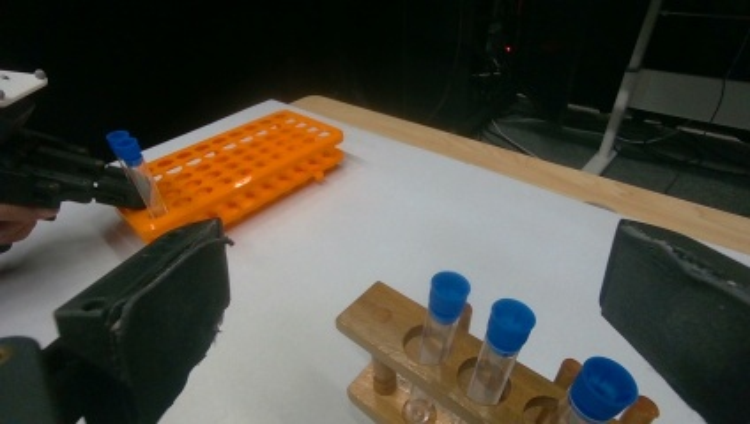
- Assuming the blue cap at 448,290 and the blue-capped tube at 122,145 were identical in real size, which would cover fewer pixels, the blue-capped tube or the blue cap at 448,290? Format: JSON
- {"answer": "the blue-capped tube"}
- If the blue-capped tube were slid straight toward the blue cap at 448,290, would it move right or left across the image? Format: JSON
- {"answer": "right"}
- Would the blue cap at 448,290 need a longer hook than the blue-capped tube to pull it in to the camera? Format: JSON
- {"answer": "no"}
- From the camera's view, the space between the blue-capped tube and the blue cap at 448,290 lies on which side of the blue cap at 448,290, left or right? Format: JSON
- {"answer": "left"}
